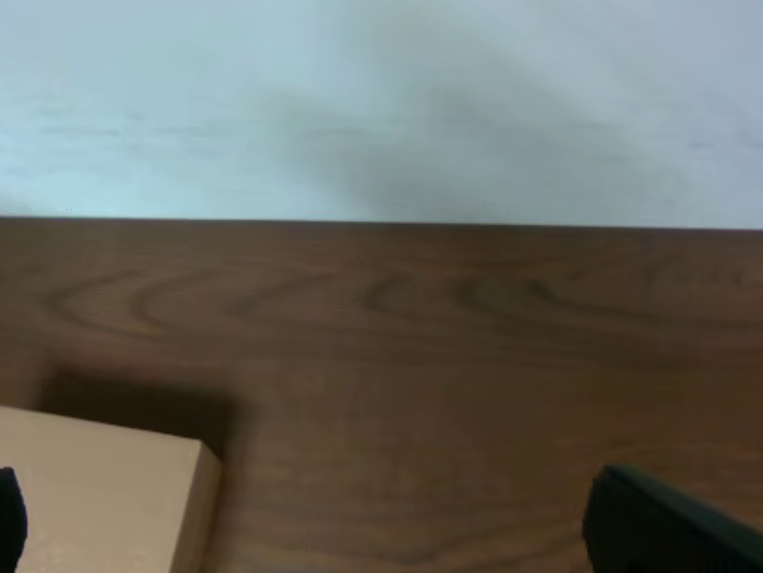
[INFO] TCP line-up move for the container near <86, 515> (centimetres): left 16 / down 25
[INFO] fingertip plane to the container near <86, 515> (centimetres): 25
